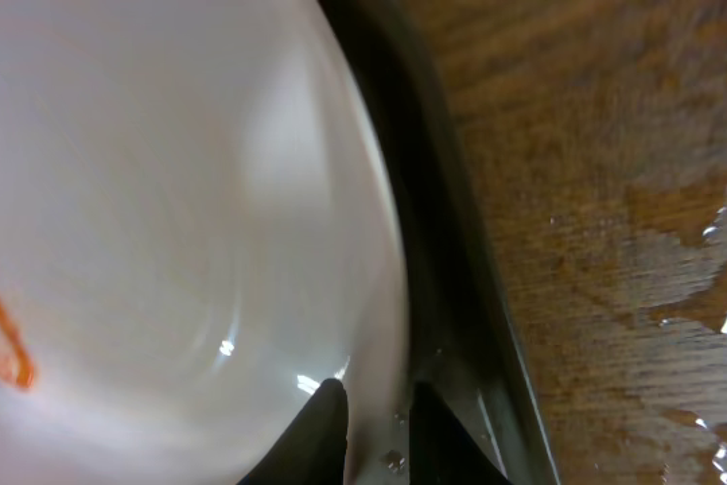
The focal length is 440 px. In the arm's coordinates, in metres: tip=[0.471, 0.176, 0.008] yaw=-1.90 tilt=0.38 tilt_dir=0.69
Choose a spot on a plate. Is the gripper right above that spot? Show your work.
Plate: at (172, 220)
Where the gripper would land: (386, 380)
Gap right in the image ≈ -0.057 m
Gap up in the image ≈ 0.036 m
Image right, in the arm's axes = (cos(yaw), sin(yaw)) = (cos(-1.90), sin(-1.90)) = (-0.323, -0.946)
Image up, in the arm's axes = (-sin(yaw), cos(yaw)) = (0.946, -0.323)
Move = gap right × image right + gap up × image up = -0.057 × (-0.323, -0.946) + 0.036 × (0.946, -0.323) = (0.052, 0.042) m
Goal = tip + move = (0.471, 0.176) + (0.052, 0.042) = (0.523, 0.218) m
Length of the move = √(0.052² + 0.042²) = 0.067 m
Lined up (within 0.02 m)? 0.067 ≥ 0.02, so no
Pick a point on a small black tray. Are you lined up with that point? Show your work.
Small black tray: at (466, 357)
Where the gripper would land: (386, 380)
Gap right in the image ≈ 0.017 m
Gap up in the image ≈ 0.008 m
Image right, in the arm's axes = (cos(yaw), sin(yaw)) = (cos(-1.90), sin(-1.90)) = (-0.323, -0.946)
Image up, in the arm's axes = (-sin(yaw), cos(yaw)) = (0.946, -0.323)
Move = gap right × image right + gap up × image up = 0.017 × (-0.323, -0.946) + 0.008 × (0.946, -0.323) = (0.002, -0.019) m
Goal = tip + move = (0.471, 0.176) + (0.002, -0.019) = (0.473, 0.157) m
Length of the move = √(0.002² + (-0.019)²) = 0.019 m
Lined up (within 0.02 m)? 0.019 < 0.02, so yes
